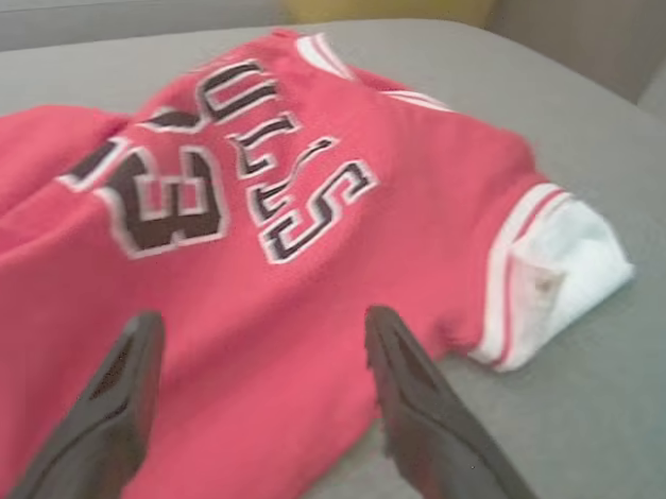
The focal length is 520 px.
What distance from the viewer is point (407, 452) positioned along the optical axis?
8.3 centimetres

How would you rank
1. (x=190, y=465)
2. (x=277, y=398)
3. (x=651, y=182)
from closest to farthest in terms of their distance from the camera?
(x=190, y=465) < (x=277, y=398) < (x=651, y=182)

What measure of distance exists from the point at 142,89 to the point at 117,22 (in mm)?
312

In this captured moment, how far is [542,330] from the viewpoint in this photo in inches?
9.77

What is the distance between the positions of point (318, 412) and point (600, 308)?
19.0 centimetres

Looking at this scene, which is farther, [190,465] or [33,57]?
[33,57]

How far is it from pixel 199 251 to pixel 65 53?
241 millimetres

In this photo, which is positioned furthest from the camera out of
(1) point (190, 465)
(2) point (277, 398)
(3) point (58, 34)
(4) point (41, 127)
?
(3) point (58, 34)

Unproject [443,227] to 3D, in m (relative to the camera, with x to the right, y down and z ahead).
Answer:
(0.056, -0.011, 0.279)

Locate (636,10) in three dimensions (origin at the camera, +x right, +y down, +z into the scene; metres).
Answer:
(0.412, -0.326, 0.770)

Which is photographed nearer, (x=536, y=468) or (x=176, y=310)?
(x=176, y=310)

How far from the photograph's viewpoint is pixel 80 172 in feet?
0.644

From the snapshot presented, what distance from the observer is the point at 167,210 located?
0.208 m

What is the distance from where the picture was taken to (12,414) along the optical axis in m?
0.140

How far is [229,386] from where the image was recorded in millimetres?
188

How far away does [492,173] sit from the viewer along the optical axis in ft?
1.043

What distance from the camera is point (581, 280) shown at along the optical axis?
0.975ft

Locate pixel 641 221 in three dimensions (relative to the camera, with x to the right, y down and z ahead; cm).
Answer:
(21.0, -1.9, 38.4)

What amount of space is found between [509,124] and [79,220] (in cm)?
35.6

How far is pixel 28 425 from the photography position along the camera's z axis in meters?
0.142

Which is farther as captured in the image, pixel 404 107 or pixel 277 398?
pixel 404 107

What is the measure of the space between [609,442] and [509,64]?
1.446ft

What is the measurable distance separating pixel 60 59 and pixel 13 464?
0.302 m
